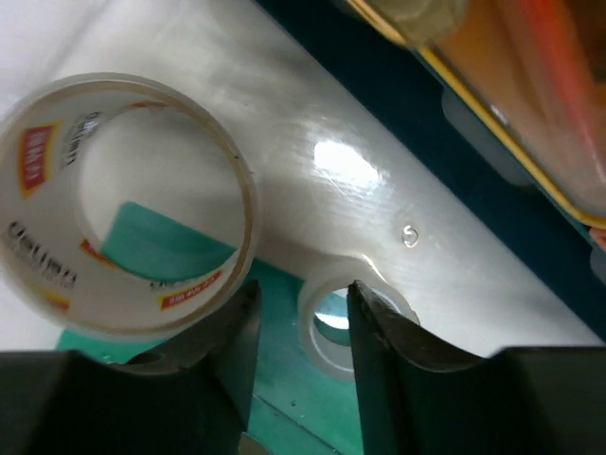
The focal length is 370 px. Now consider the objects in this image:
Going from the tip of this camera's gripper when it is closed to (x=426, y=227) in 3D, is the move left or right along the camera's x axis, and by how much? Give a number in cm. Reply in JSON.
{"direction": "right", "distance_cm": 5.9}

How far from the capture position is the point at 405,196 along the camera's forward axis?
17.4 centimetres

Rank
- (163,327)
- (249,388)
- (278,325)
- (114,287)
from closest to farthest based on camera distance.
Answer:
(249,388), (163,327), (114,287), (278,325)

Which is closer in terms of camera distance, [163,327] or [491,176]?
[163,327]

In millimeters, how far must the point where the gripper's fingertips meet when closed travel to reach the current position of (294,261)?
30

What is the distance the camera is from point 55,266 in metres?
0.15

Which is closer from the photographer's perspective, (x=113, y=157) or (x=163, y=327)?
(x=163, y=327)

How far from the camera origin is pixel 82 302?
145mm

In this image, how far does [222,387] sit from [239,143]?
0.367ft

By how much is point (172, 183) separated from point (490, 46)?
13.3cm

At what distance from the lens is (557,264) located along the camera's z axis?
186 millimetres

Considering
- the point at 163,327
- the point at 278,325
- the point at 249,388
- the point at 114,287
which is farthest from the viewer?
the point at 278,325

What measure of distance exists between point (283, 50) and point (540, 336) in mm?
191

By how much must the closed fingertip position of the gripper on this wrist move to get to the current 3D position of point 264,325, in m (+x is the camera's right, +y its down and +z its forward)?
(-0.019, 0.023, 0.033)

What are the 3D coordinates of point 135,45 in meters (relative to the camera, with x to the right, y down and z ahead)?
(-0.071, -0.076, 0.153)

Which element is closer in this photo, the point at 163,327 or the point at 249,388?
the point at 249,388

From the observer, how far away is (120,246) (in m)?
0.17

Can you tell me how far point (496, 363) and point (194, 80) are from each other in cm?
15.7

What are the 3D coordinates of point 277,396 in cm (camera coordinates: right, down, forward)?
(-1.5, 8.6, 19.1)

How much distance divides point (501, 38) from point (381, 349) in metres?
0.07

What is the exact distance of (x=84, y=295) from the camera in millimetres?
148

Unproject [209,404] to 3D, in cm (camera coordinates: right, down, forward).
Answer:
(-1.8, 3.3, 7.0)

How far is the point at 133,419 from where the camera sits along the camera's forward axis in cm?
4.7

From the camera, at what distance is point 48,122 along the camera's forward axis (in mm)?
139

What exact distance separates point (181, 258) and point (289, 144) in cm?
7.2

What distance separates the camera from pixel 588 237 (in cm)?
9.7

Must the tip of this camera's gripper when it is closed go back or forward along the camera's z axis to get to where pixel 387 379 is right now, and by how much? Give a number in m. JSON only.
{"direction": "back", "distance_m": 0.074}
